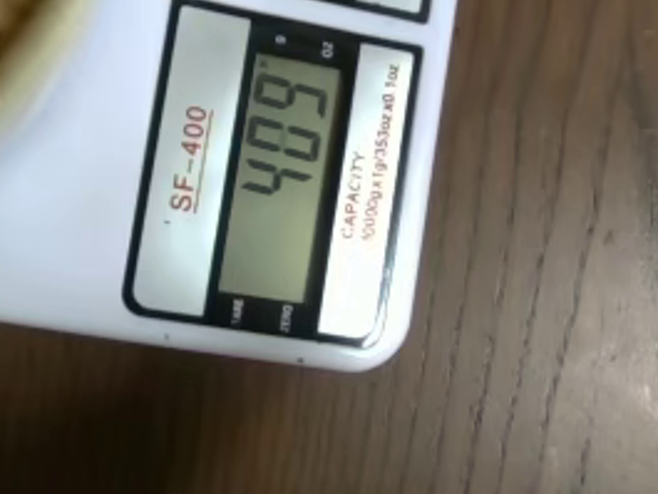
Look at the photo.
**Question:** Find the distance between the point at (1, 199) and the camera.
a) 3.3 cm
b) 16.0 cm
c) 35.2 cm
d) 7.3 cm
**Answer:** b) 16.0 cm

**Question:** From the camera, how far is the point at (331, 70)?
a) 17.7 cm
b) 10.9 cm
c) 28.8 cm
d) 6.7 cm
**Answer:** a) 17.7 cm

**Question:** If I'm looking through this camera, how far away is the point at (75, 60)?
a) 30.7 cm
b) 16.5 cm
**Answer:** b) 16.5 cm

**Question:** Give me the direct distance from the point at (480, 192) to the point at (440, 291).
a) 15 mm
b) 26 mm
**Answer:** b) 26 mm

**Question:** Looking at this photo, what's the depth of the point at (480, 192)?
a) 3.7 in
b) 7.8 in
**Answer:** b) 7.8 in

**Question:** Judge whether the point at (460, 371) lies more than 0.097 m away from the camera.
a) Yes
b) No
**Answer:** a) Yes

